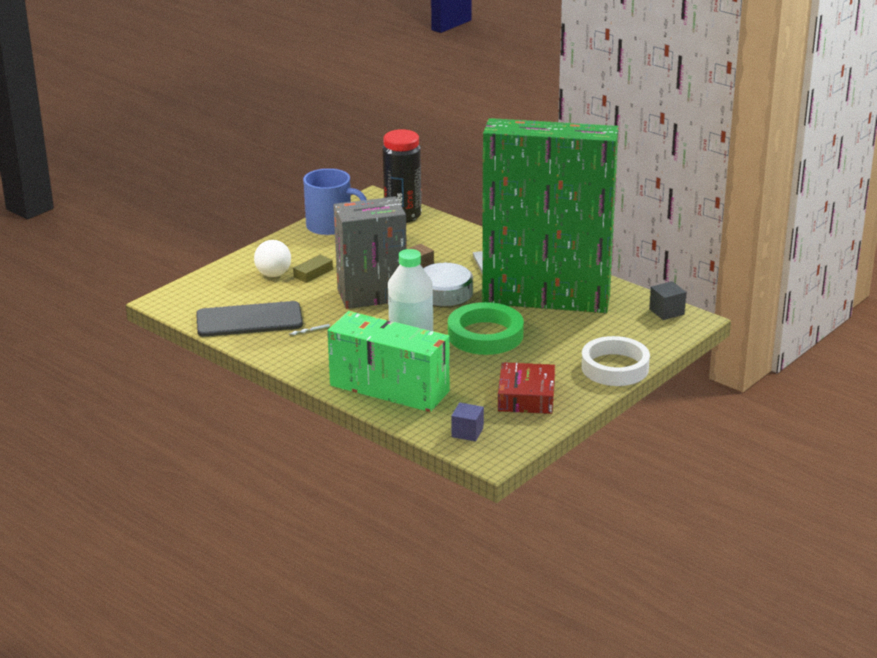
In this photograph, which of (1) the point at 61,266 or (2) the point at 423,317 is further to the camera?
(1) the point at 61,266

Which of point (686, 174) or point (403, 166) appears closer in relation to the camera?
point (403, 166)

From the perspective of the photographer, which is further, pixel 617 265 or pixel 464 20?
pixel 464 20

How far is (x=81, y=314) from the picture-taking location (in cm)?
398.7

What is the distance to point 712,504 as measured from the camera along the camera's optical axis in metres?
3.30

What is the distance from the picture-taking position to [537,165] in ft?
7.71

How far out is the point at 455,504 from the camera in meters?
3.31

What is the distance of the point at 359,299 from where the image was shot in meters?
2.47

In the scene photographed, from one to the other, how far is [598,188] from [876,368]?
1.61 meters

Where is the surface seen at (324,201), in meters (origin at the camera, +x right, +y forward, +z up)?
(-0.183, 2.652, 0.205)

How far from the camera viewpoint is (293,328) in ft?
7.93

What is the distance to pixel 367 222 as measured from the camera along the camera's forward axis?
94.74 inches

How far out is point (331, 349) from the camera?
225.1 centimetres

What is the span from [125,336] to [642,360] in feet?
6.24

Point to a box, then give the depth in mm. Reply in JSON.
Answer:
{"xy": [548, 214], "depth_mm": 2386}

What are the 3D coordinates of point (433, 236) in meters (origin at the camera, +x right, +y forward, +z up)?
(-0.008, 2.674, 0.150)

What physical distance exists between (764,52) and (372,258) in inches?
47.34

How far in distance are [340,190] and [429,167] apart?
2072mm
